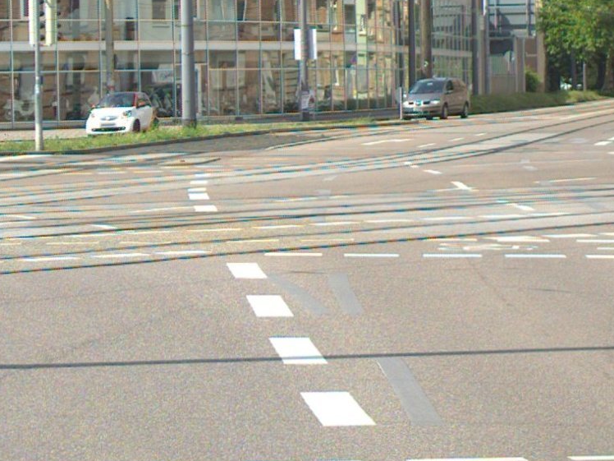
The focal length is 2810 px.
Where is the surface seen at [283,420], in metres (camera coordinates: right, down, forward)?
(-0.12, 0.92, 13.75)

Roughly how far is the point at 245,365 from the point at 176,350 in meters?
0.89

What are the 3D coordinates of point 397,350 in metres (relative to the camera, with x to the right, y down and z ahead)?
(0.55, 0.72, 17.16)

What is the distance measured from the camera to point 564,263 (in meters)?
24.0

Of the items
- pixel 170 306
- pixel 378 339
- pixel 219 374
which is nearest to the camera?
pixel 219 374

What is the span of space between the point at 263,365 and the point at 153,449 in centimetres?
384

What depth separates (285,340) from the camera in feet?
58.1

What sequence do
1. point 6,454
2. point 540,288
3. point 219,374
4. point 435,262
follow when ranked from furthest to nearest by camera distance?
point 435,262 → point 540,288 → point 219,374 → point 6,454

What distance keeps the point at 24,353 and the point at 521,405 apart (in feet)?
11.9

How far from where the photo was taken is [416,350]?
1718cm

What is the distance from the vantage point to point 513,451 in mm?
12524

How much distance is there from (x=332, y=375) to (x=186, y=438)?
2.96 meters

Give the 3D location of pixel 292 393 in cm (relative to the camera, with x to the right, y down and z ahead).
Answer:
(-8, 86, 1501)

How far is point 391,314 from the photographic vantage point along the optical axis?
19.4 metres

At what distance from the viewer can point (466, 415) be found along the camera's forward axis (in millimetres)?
13993

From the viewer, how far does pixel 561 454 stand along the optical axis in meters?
12.5

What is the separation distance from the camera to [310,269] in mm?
22834

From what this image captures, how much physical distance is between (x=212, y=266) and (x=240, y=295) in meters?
2.79

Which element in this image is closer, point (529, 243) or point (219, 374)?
point (219, 374)

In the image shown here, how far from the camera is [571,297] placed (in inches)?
817

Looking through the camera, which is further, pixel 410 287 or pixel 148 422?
pixel 410 287

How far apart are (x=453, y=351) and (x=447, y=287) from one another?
4.39 metres

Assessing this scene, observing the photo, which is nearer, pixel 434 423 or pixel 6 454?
pixel 6 454
